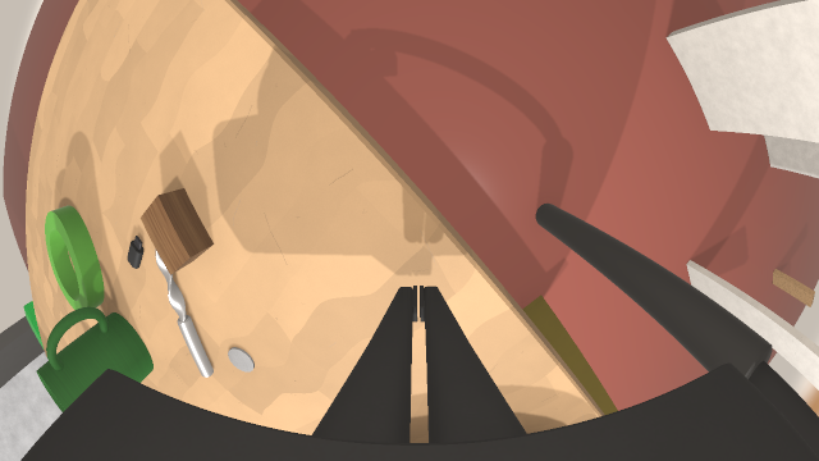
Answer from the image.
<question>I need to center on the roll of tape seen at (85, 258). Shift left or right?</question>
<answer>left</answer>
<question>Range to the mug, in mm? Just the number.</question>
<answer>143</answer>
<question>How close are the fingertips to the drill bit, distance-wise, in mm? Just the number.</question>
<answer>163</answer>
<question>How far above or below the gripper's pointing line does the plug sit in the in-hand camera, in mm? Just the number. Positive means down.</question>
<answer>-8</answer>
